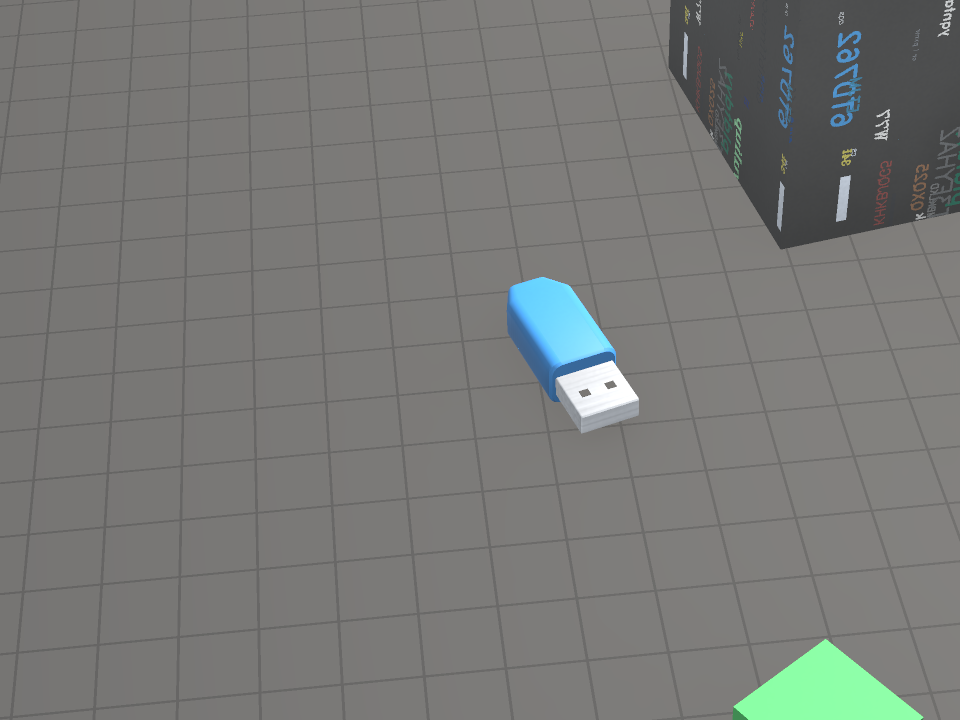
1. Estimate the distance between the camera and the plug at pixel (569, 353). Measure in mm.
385 millimeters
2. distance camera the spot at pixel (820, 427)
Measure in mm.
383 millimeters
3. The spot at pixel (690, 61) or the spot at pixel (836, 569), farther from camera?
the spot at pixel (690, 61)
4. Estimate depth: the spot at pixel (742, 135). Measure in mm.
429 millimeters
